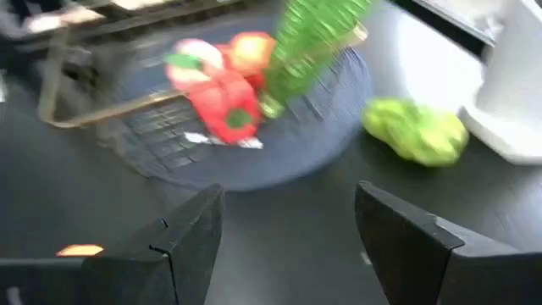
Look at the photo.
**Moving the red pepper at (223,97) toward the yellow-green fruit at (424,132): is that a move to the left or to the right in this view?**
Right

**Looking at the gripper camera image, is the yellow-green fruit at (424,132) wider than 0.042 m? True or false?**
True

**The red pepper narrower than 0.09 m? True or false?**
True

